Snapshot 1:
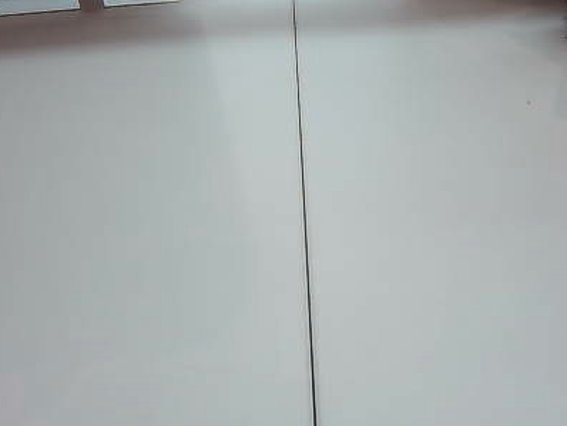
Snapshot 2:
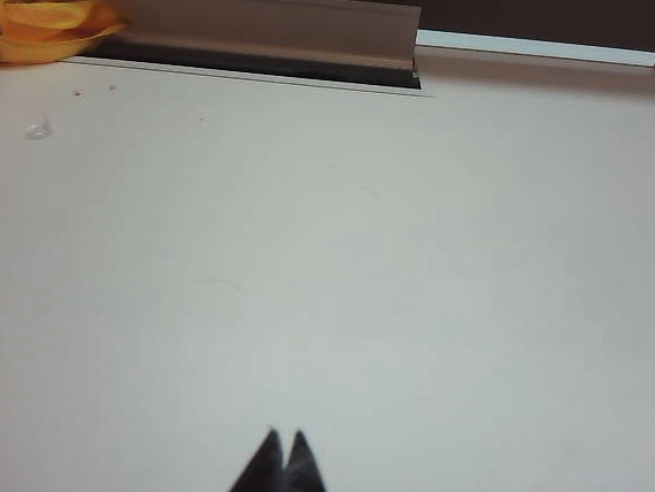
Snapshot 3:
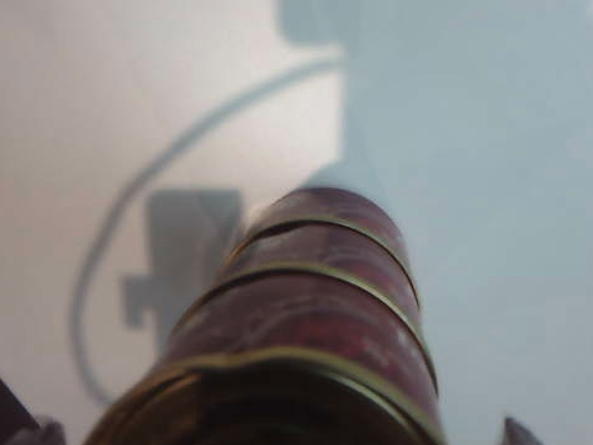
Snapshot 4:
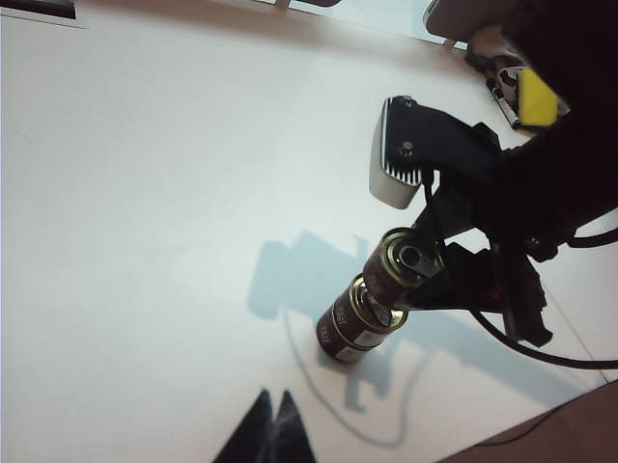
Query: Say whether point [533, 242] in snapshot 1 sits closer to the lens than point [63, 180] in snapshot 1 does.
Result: yes
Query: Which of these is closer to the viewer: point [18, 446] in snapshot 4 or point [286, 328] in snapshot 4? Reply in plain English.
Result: The closer one is point [18, 446] in snapshot 4.
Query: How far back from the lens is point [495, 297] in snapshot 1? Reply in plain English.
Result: The camera is 11.2 inches from point [495, 297] in snapshot 1.
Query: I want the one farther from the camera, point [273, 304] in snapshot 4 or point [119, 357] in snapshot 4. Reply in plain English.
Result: Point [273, 304] in snapshot 4, I'd say.
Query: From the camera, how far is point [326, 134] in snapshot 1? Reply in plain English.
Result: Estimated at 16.6 inches.
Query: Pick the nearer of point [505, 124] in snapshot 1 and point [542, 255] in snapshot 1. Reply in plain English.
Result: Point [542, 255] in snapshot 1 is closest.
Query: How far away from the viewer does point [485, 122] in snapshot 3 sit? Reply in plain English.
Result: It's roughly 6.3 inches from the lens.
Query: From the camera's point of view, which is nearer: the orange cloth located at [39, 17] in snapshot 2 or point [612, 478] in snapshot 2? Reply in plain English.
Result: Going with point [612, 478] in snapshot 2.
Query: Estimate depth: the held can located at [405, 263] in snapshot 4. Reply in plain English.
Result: 12.1 inches.
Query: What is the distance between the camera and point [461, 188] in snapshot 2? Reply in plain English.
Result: Its depth is about 15.2 inches.
